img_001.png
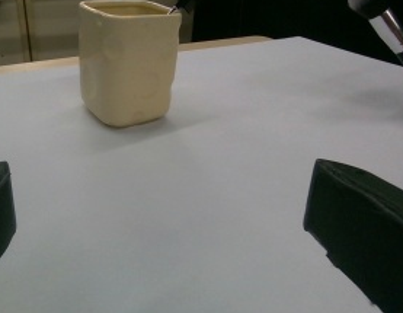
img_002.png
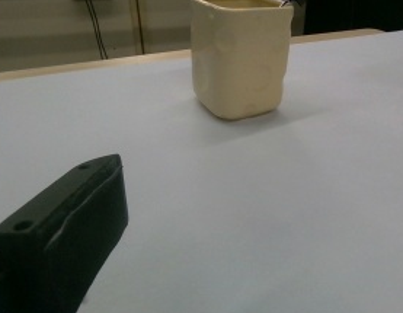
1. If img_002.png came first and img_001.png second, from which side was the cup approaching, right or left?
right
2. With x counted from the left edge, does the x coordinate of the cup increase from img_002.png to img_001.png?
no
